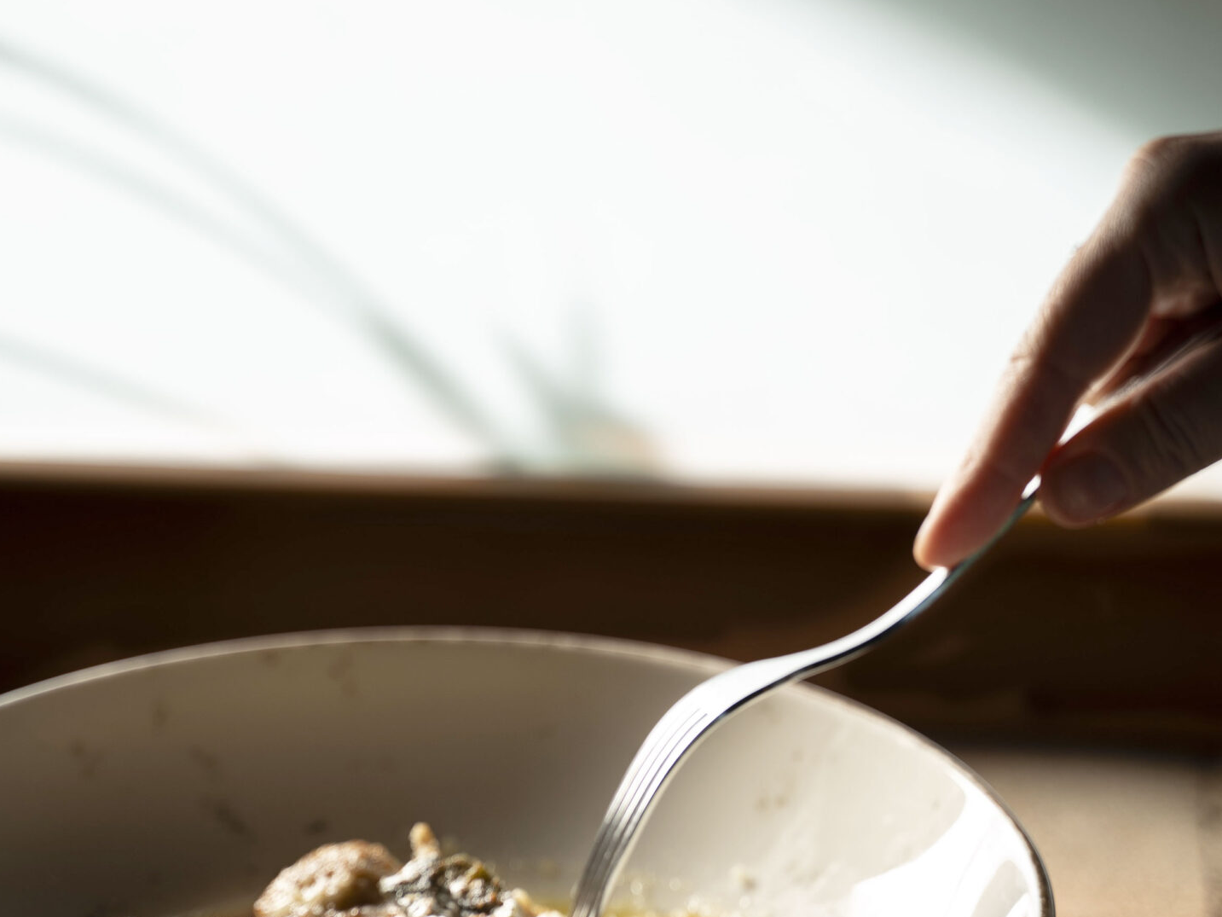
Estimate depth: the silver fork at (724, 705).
Looks like 48.3 cm.
